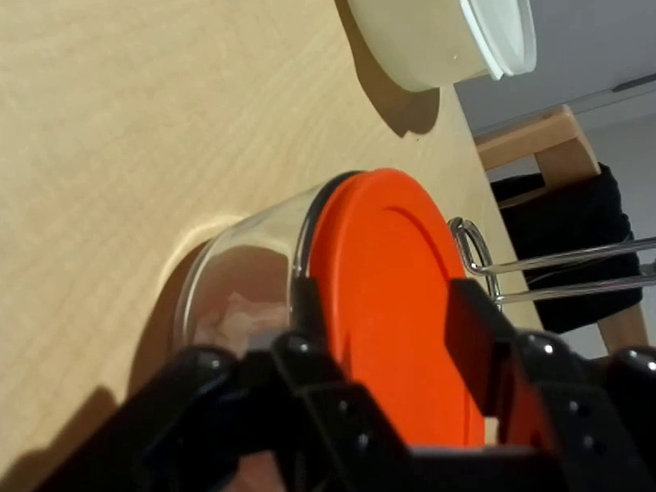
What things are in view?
A clear container with an orange-red lid, a whitish tub, a metal wire object, a wooden table, a chair with black cloth on it, and black gripper fingers.
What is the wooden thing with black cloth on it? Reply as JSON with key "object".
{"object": "chair"}
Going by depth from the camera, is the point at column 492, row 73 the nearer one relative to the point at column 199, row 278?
nope
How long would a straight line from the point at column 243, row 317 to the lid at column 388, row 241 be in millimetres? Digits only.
63
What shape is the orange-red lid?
Round and flat
